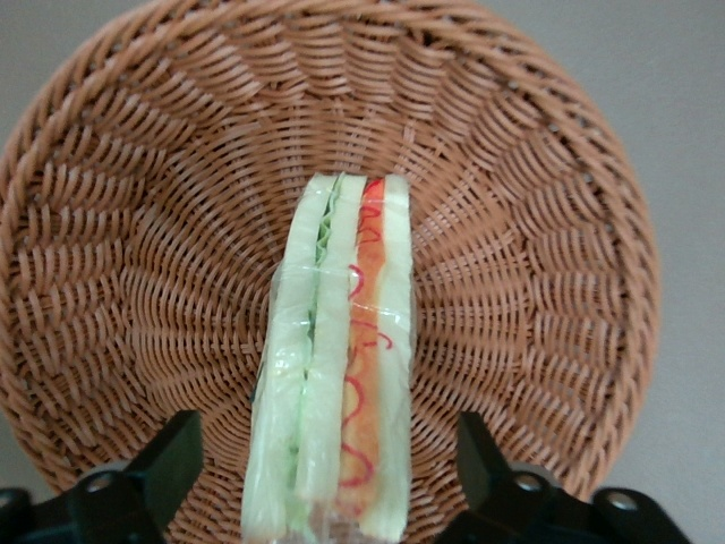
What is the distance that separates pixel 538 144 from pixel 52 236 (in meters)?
0.217

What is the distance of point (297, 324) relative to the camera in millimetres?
154

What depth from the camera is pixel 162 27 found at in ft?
0.529

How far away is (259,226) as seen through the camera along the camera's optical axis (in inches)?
8.68

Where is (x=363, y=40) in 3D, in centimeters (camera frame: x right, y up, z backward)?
(-0.1, 9.5, -17.5)

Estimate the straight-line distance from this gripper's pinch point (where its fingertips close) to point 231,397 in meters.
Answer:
0.097

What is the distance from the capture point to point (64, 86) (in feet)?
0.547

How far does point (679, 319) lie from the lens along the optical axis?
23.6 cm

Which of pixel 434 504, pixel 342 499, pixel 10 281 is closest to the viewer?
pixel 342 499

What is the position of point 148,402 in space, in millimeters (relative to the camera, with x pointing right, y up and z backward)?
(-121, -70, -244)

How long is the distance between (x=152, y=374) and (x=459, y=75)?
0.212 metres

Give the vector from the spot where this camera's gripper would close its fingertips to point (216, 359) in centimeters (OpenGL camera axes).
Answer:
(-6.7, 0.9, -6.9)

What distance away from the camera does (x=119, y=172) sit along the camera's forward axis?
0.204 meters

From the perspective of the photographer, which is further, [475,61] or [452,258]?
[452,258]

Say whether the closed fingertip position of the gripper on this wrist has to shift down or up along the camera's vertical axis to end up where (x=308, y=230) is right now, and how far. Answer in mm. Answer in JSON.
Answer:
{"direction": "up", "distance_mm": 72}

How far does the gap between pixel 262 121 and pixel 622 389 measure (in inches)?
7.99

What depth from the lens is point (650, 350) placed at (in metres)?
0.186

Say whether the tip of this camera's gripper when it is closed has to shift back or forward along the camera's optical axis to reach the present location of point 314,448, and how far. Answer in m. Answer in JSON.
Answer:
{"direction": "back", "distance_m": 0.036}

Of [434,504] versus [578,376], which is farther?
[434,504]

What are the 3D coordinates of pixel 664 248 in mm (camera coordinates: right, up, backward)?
(156, 15, -228)

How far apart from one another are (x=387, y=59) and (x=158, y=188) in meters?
0.128

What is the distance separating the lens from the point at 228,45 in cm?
17.5

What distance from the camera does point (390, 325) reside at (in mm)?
159

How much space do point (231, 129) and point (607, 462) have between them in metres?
0.234

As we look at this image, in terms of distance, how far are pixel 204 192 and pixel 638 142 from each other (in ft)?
0.712

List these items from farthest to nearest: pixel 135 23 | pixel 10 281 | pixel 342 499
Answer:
pixel 10 281 > pixel 135 23 > pixel 342 499

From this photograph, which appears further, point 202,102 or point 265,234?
point 265,234
